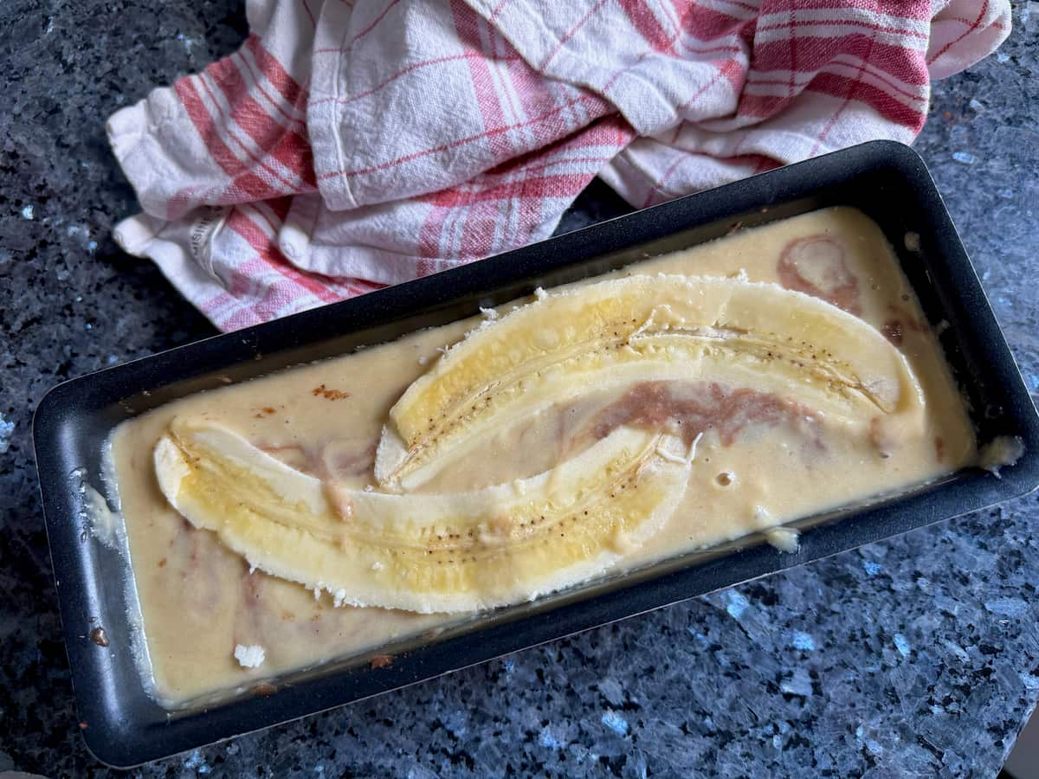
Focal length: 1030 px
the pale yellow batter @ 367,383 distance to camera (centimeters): 33.0
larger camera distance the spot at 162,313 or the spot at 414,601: spot at 162,313
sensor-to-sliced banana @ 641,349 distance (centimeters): 32.6
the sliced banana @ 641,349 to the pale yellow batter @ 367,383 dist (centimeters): 8.8
